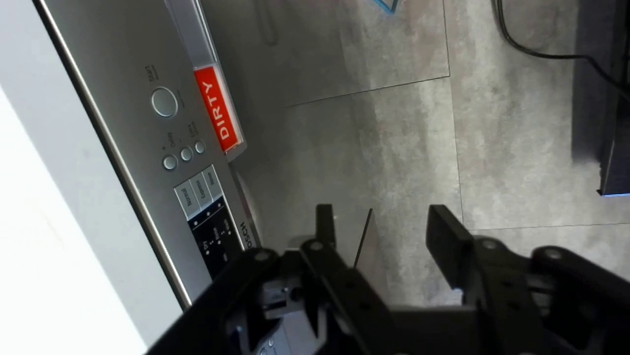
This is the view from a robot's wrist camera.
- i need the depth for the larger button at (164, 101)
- about 26.5cm
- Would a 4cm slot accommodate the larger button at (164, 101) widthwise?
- yes
